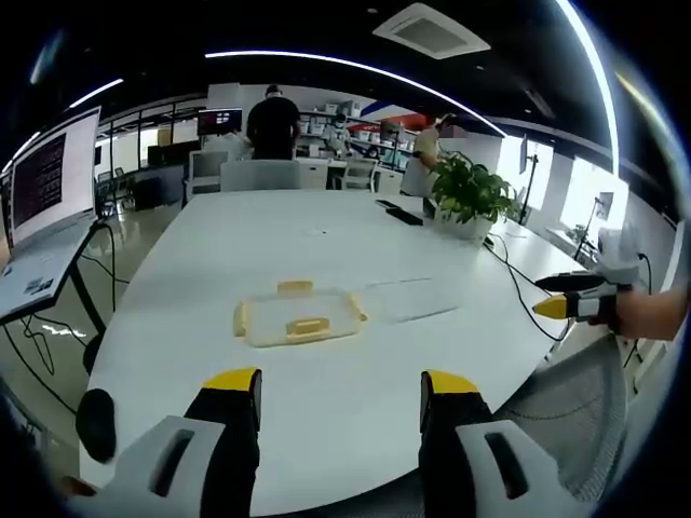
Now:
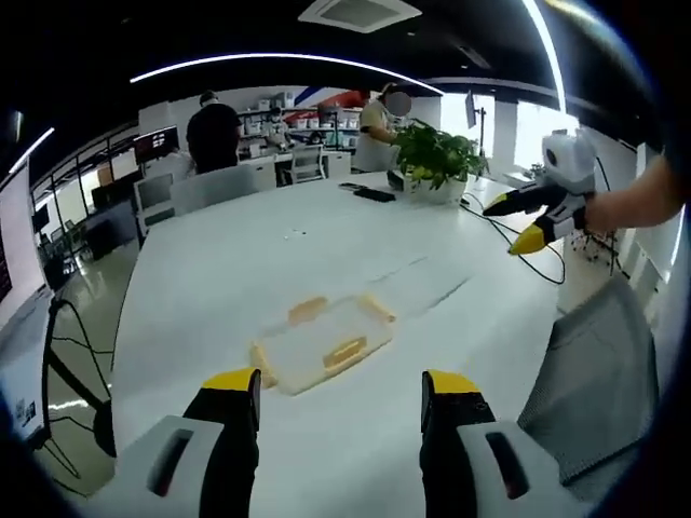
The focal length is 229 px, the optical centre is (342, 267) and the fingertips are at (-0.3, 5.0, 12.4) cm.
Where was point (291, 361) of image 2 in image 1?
[263, 323]
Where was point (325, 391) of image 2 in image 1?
[280, 352]
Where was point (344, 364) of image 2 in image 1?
[305, 337]
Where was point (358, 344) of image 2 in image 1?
[320, 324]
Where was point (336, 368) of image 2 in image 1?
[296, 338]
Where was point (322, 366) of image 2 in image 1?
[284, 332]
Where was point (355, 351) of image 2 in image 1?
[316, 329]
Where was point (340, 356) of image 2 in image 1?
[302, 328]
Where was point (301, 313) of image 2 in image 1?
[289, 290]
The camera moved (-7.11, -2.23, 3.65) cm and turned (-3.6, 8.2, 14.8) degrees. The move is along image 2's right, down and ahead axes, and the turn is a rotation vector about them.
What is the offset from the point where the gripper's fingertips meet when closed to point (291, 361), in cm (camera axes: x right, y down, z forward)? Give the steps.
In image 1: (263, 323)
Lens distortion: small
Corrected for the turn = (263, 323) rotated by (3.6, -8.2, -14.8) degrees = (242, 334)
Shift in x = 242 - 291 = -49 px
Pixels from centre = 242 - 342 = -100 px
Depth = (focal length * move right - pixels from centre * move ahead) / shift = (229 * (-7.11) - (-100) * 3.65) / (-49) = (-1628.19 - (-365)) / (-49) = -1263.19 / (-49) = 25.8 cm
Right of the camera ≈ -6.2 cm
Down from the camera ≈ 11.4 cm
From the fingertips = (right, down, depth) - fingertips = (-6.2, 11.4, 25.8) - (-0.3, 5.0, 12.4) = (-5.9, 6.4, 13.4) cm
Would the fingertips close on that exact spot? no
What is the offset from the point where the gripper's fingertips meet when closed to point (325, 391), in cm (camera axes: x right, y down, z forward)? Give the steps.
In image 1: (280, 352)
Lens distortion: noticeable, but triangulation still works here
Corrected for the turn = (280, 352) rotated by (3.6, -8.2, -14.8) degrees = (268, 357)
Shift in x = 268 - 325 = -57 px
Pixels from centre = 268 - 342 = -74 px
Depth = (focal length * move right - pixels from centre * move ahead) / shift = (229 * (-7.11) - (-74) * 3.65) / (-57) = (-1628.19 - (-270.1)) / (-57) = -1358.09 / (-57) = 23.8 cm
Right of the camera ≈ -1.9 cm
Down from the camera ≈ 14.3 cm
From the fingertips = (right, down, depth) - fingertips = (-1.9, 14.3, 23.8) - (-0.3, 5.0, 12.4) = (-1.6, 9.3, 11.4) cm
Would the fingertips close on that exact spot? no
